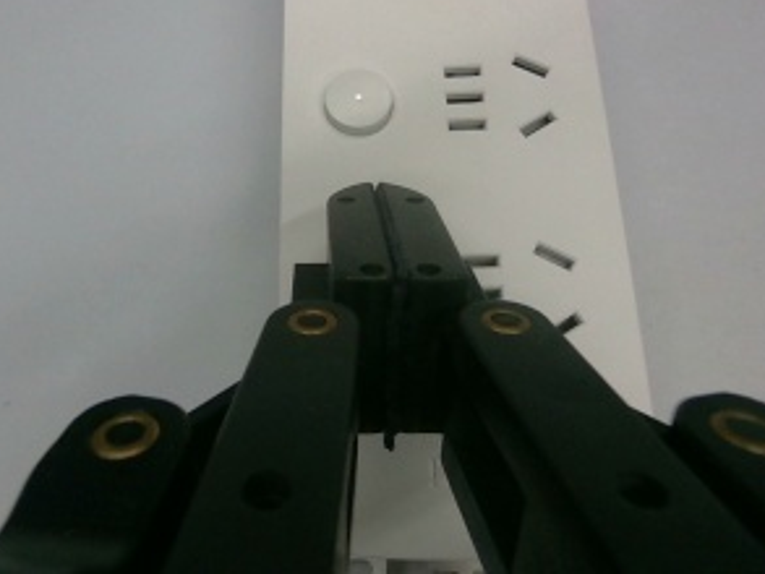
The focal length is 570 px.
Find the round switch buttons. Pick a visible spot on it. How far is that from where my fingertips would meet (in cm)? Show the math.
Where the fingertips would meet: pixel (385, 271), depth ≈ 11.2 cm
Round switch buttons: pixel (361, 97), depth ≈ 12.1 cm
Ahead = object depth - fingertip depth = 12.1 - 11.2 = 0.9 cm
Right of the fingertips ≈ -0.4 cm
Down from the fingertips ≈ -3.7 cm
Straight-line distance = √(ahead² + right² + down²) = √(0.9² + (-0.4)² + (-3.7)²) = 3.8 cm
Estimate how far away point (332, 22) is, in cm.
13.1
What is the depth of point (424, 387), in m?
0.084
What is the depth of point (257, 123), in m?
0.159
